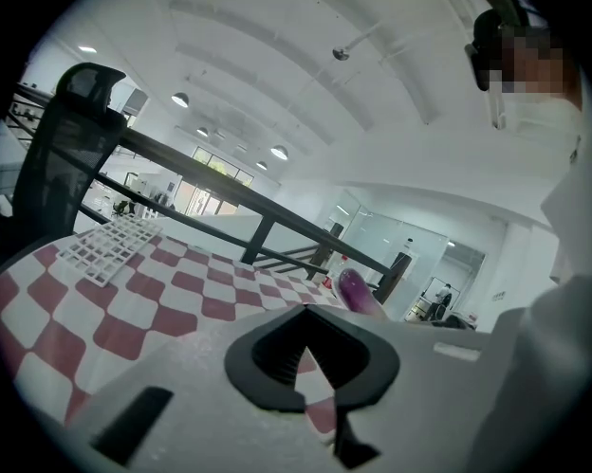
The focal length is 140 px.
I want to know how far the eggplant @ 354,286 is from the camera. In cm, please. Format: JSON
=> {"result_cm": 22.2}
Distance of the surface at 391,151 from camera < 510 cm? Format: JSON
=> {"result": true}
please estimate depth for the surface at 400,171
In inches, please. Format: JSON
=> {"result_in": 78.7}
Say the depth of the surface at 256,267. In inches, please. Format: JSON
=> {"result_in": 25.7}
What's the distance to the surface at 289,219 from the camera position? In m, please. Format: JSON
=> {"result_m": 0.730}
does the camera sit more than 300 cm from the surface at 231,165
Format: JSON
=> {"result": true}
